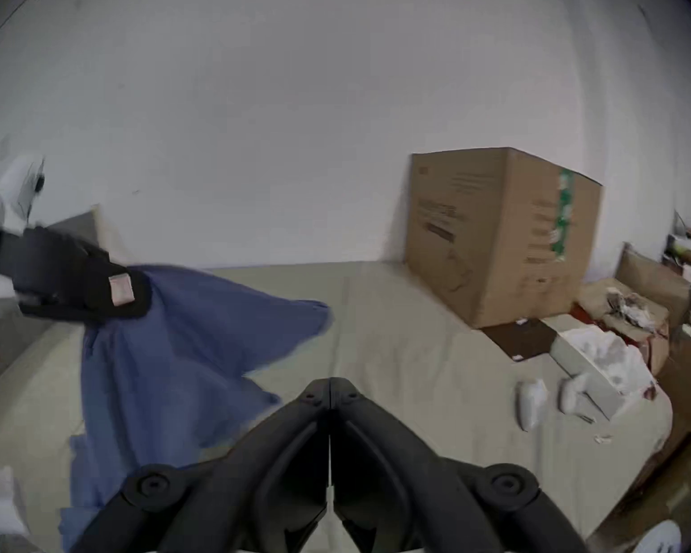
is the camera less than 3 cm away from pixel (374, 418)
no
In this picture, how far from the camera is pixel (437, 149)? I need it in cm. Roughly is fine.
104 cm
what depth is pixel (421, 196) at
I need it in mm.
990 mm
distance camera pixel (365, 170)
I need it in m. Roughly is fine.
1.03 m
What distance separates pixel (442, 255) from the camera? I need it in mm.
844 mm
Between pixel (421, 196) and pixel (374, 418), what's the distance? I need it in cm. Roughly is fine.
103 cm
